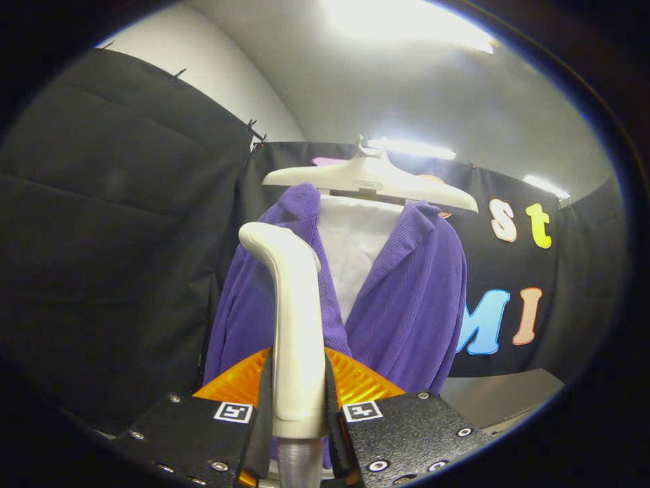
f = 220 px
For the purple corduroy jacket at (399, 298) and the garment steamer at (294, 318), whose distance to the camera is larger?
The purple corduroy jacket.
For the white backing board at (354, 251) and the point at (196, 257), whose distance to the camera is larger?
The point at (196, 257).
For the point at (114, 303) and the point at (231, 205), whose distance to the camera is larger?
The point at (231, 205).
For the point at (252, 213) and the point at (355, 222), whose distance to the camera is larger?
The point at (252, 213).
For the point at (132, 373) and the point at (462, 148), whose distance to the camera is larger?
The point at (462, 148).
